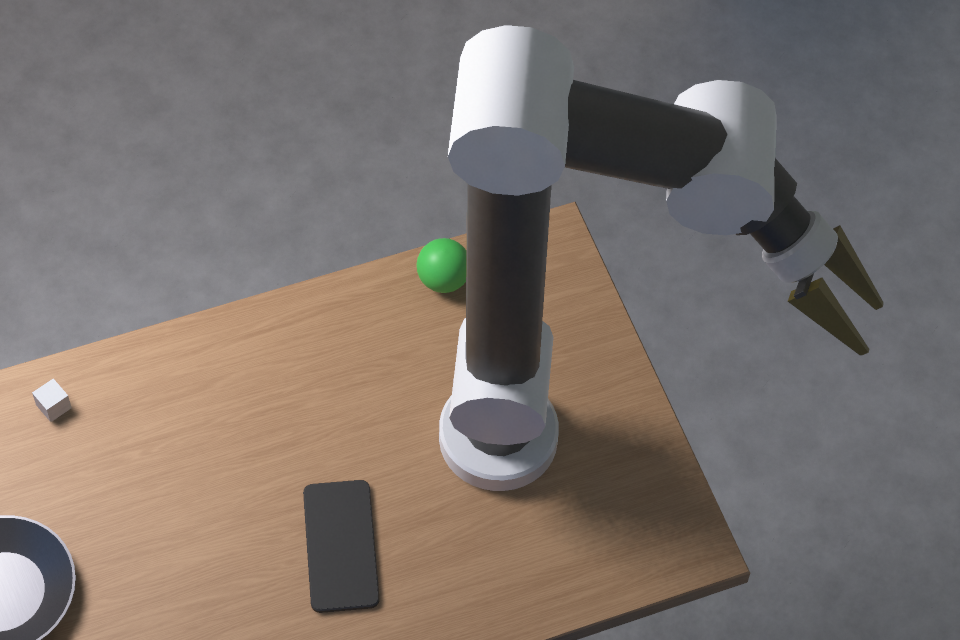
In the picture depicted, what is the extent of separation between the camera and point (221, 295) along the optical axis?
3.54m

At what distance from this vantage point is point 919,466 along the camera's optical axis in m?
3.39

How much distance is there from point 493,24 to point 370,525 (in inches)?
64.60

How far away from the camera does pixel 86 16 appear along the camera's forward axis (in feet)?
12.61

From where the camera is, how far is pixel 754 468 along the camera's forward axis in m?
3.38

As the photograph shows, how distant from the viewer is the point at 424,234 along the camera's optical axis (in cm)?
360.8

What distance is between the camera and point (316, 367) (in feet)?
8.31

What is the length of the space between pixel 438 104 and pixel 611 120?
71.19 inches

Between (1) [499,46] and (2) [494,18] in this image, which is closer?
(1) [499,46]

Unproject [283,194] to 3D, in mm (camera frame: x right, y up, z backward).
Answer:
(-340, 217, -3646)

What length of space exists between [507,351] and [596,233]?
1.41 metres

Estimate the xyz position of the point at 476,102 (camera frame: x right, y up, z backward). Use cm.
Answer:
(-0.3, 19.6, -189.4)

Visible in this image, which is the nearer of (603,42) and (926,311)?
(926,311)

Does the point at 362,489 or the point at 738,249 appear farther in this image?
the point at 738,249

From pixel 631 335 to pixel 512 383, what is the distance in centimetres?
31.3

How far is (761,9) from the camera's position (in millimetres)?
3885

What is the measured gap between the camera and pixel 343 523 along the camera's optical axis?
2416 millimetres

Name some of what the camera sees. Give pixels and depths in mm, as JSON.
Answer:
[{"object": "cube", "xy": [51, 400], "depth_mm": 2467}]
